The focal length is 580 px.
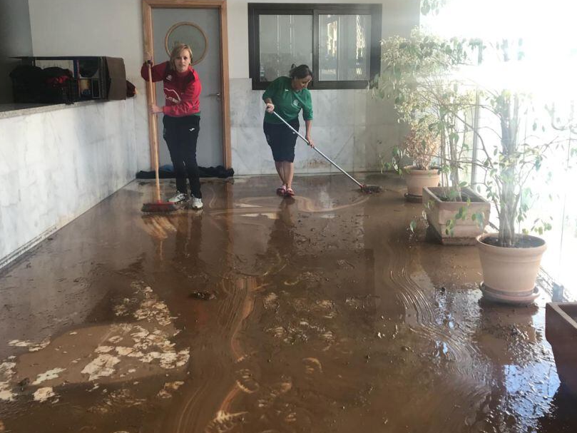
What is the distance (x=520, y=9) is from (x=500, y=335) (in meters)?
2.20

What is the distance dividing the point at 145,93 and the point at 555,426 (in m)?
6.23

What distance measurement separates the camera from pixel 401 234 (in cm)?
463

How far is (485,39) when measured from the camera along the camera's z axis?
3.67 meters

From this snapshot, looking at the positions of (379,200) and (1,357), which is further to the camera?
(379,200)

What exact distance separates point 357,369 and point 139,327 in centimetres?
114

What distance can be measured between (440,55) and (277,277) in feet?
6.27

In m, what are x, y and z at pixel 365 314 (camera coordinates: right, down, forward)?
(0.41, 0.52, 3.10)

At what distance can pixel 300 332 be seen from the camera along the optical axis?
287 centimetres

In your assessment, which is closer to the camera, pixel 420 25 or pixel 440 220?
pixel 440 220

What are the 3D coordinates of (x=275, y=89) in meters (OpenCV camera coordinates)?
(-0.13, -1.28, 5.87)

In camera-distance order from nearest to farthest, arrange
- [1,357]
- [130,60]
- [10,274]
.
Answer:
1. [1,357]
2. [10,274]
3. [130,60]

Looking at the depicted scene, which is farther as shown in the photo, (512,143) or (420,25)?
(420,25)

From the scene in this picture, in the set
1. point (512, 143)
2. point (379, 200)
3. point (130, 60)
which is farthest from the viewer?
point (130, 60)

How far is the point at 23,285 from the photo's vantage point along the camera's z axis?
357 centimetres

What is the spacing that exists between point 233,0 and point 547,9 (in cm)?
452

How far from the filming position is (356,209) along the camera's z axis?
18.2ft

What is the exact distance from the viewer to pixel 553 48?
9.58ft

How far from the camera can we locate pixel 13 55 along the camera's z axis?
657 cm

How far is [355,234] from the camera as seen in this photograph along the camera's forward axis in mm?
4642

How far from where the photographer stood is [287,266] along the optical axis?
385cm

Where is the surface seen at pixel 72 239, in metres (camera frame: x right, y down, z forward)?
(-1.69, 0.18, 4.58)

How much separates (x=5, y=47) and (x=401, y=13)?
4.68 meters
